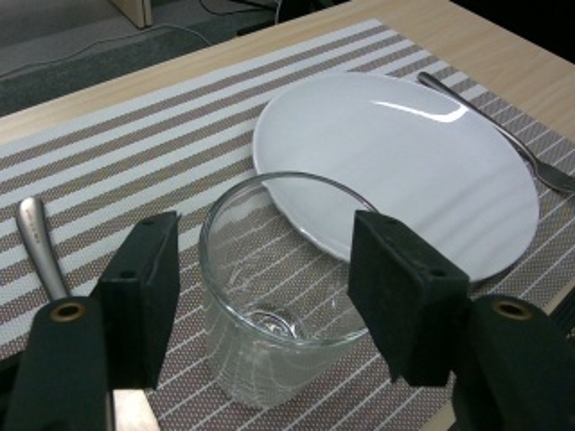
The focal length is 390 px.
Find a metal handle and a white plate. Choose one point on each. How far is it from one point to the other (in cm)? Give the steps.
Metal handle: pixel (29, 216), depth: about 24.5 cm
White plate: pixel (362, 130), depth: about 31.2 cm
Difference across the image: about 24.2 cm
Depth difference = 31.2 - 24.5 = 6.7 cm
Straight-line distance = sqrt(difference across the image^2 + depth difference^2) = sqrt(24.2^2 + 6.7^2) = 25.1 cm
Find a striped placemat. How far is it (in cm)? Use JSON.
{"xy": [146, 158], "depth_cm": 28.5}
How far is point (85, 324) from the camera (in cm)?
6.4
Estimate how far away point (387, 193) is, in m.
0.276
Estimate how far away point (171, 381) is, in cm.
19.7
